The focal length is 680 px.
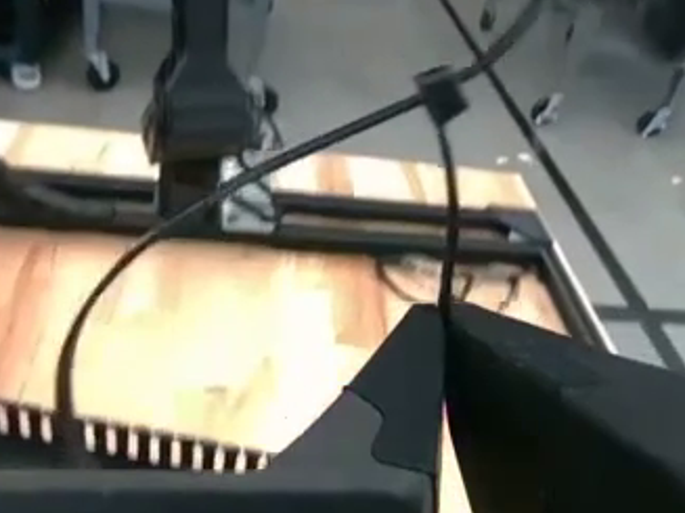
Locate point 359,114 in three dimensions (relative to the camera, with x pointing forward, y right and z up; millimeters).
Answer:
(2744, 71, 584)

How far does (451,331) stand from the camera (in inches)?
3.70

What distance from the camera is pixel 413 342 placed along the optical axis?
88mm

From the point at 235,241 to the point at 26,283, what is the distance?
7.25 inches

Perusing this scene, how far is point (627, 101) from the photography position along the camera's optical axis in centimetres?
336.7

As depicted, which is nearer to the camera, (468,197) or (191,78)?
(191,78)

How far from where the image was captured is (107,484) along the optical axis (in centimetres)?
3.7

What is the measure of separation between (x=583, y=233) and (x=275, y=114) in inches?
48.71

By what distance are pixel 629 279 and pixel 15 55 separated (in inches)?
89.40

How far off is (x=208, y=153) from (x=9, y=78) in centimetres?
227.8

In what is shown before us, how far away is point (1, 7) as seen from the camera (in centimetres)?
255.2

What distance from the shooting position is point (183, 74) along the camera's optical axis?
53.9 centimetres

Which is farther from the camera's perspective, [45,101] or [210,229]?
[45,101]

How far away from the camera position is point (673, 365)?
1923 millimetres

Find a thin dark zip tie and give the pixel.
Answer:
[449,210]

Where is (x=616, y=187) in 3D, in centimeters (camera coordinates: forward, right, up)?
(268.0, 111.2, 28.0)

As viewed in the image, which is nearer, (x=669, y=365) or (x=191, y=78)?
(x=191, y=78)

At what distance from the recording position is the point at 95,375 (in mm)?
517
